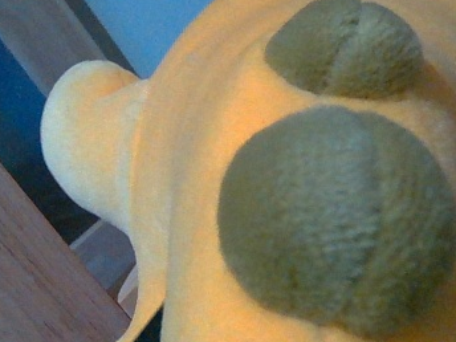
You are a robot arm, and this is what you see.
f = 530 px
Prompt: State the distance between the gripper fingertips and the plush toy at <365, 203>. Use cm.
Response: 5.2

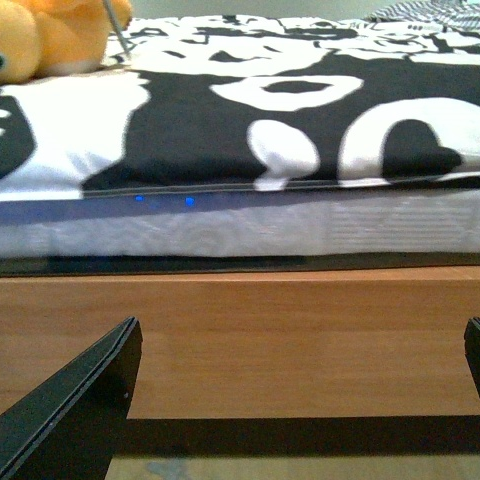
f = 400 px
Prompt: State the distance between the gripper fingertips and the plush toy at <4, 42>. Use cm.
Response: 32.3

